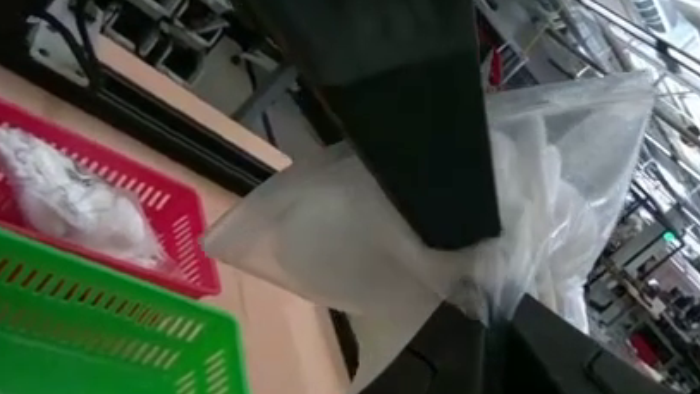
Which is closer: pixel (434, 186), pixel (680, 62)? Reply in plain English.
Comparing pixel (434, 186) and pixel (680, 62), the smaller distance from the camera belongs to pixel (434, 186).
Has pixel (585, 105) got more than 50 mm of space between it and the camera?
yes
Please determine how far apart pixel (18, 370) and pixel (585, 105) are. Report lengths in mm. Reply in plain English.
Measured point to point, pixel (18, 370) and pixel (585, 105) are 318 mm apart.
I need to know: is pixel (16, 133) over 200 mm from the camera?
yes
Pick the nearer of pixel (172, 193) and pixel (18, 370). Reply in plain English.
Comparing how far pixel (172, 193) and pixel (18, 370) are from the camera, the nearer is pixel (18, 370).
